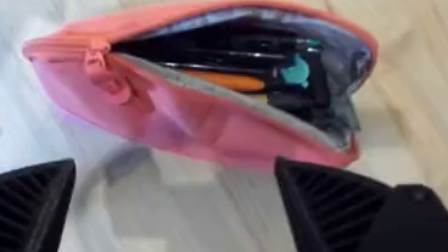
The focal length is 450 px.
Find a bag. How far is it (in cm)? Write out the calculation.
Position in the image: (200, 104)
Endpoints: (23, 55), (351, 94)
Size in pixels = √((351 - 23)² + (94 - 55)²) = 330 px
Actual size ≈ 21.5 cm
Distance from the camera = focal length · actual size / size in pixels = 450 · 21.5 / 330 = 29.3 cm
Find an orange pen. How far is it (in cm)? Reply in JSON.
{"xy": [231, 79], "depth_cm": 29.7}
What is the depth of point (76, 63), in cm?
26.8
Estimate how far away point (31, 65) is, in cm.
35.7
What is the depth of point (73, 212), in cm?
36.4
